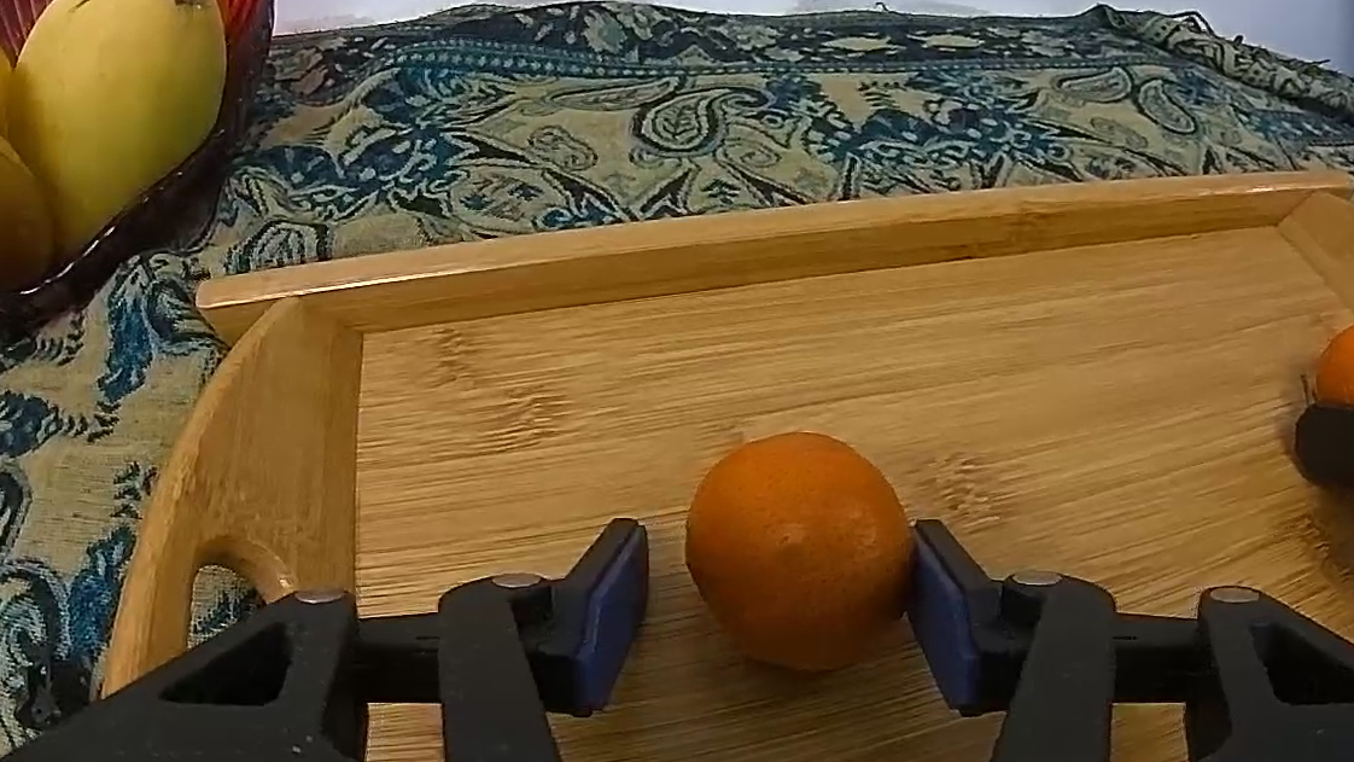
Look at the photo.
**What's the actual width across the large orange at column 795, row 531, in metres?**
around 0.035 metres

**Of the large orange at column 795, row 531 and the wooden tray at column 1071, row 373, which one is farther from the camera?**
the wooden tray

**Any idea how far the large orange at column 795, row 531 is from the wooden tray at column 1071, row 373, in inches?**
around 4.8 inches

